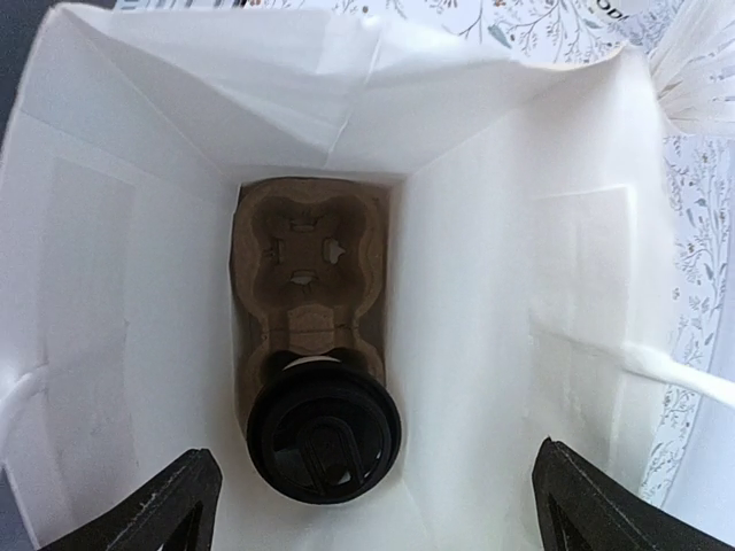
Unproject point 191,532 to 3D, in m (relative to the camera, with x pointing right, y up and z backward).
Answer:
(-0.045, -0.066, -0.077)

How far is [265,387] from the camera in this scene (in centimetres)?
20.5

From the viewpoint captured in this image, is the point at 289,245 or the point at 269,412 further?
the point at 289,245

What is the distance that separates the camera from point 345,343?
0.28 metres

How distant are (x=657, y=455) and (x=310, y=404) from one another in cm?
52.4

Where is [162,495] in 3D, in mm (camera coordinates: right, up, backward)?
(-45, -48, -67)

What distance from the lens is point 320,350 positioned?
274 millimetres

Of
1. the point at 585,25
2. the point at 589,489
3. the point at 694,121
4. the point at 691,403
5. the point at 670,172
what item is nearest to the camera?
the point at 589,489

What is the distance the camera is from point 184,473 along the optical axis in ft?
0.25

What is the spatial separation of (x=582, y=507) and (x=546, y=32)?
45.2 centimetres

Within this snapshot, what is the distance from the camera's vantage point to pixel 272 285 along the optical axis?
28.2 centimetres

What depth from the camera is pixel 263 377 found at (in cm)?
26.3

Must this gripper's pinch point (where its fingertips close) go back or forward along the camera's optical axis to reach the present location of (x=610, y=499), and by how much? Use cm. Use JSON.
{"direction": "back", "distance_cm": 3.4}

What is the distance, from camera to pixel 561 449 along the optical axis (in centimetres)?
8.2

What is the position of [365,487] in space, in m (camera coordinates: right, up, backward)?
(-0.002, -0.122, -0.200)

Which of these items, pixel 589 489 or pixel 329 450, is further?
pixel 329 450

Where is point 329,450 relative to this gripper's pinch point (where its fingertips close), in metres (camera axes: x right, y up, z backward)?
(-0.024, -0.046, -0.106)

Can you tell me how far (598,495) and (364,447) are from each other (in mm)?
158

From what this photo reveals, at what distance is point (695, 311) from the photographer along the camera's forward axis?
1.335ft

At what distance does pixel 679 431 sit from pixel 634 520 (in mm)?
577

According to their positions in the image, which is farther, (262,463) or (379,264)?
(379,264)

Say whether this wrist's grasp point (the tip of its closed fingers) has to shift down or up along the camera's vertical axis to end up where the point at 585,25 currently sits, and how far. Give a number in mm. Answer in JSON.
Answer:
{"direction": "up", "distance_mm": 351}

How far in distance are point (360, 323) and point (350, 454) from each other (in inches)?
4.05

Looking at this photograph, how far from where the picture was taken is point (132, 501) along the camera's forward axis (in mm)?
62

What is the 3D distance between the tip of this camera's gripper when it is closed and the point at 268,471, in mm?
133

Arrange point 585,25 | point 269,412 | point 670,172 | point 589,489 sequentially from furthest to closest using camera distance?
1. point 670,172
2. point 585,25
3. point 269,412
4. point 589,489
